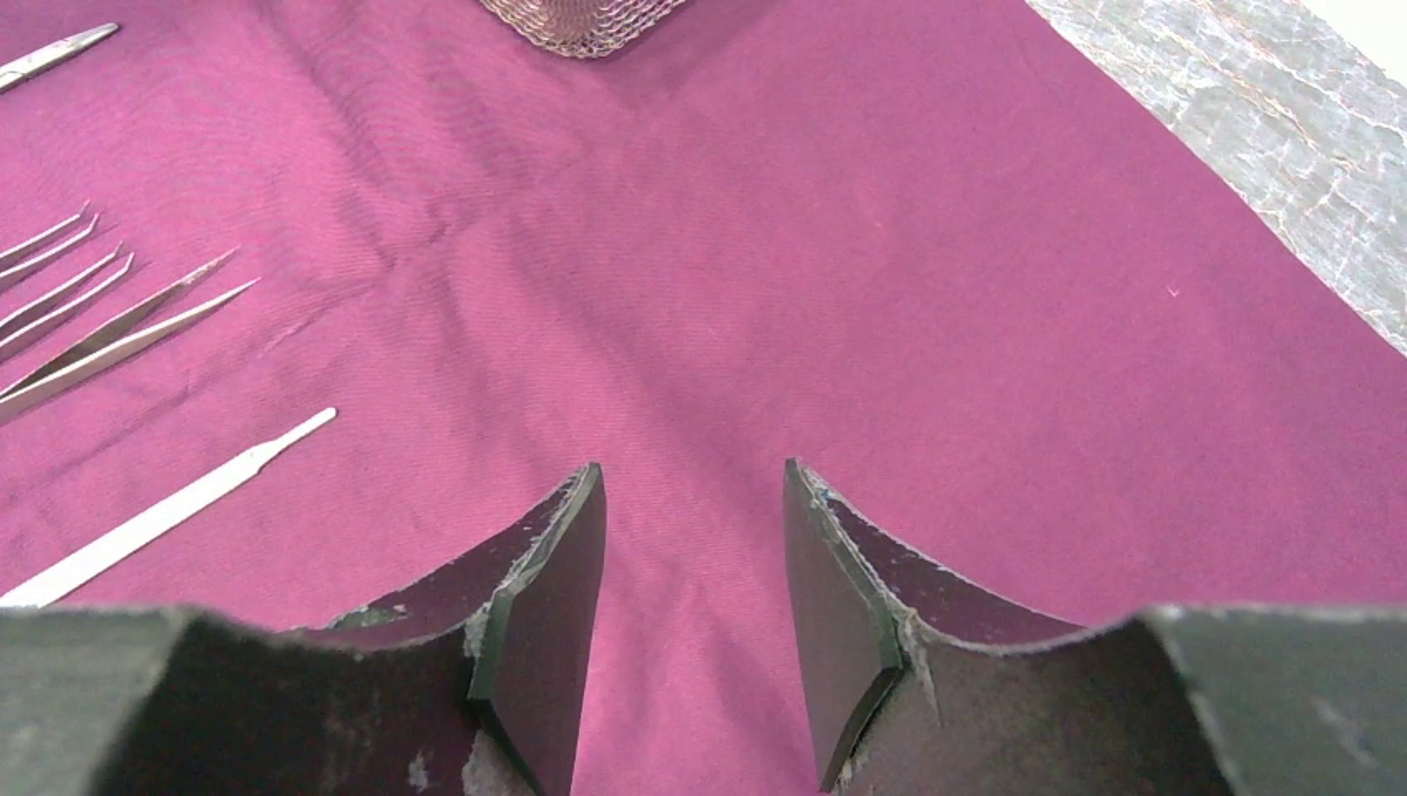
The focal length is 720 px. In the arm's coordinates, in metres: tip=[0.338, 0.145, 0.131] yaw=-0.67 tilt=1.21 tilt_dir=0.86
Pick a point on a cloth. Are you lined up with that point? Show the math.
Cloth: at (828, 236)
Where the gripper would land if lowered vertically: (667, 547)
Gap right in the image ≈ 0.066 m
Gap up in the image ≈ 0.130 m
Image right, in the arm's axes = (cos(yaw), sin(yaw)) = (cos(-0.67), sin(-0.67)) = (0.784, -0.621)
Image up, in the arm's axes = (-sin(yaw), cos(yaw)) = (0.621, 0.784)
Move = gap right × image right + gap up × image up = 0.066 × (0.784, -0.621) + 0.130 × (0.621, 0.784) = (0.132, 0.061) m
Target = tip + move = (0.338, 0.145) + (0.132, 0.061) = (0.470, 0.206) m
Distance to move = √(0.132² + 0.061²) = 0.145 m
Lined up (within 0.02 m)? 0.145 ≥ 0.02, so no
